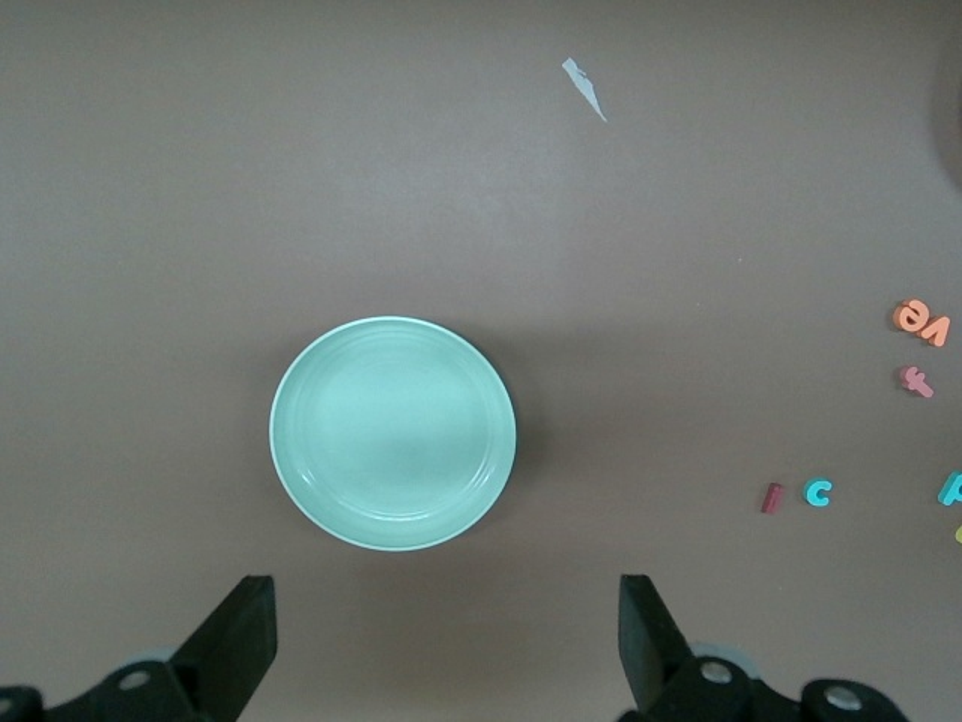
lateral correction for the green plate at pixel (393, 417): left
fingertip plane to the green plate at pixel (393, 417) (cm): 32
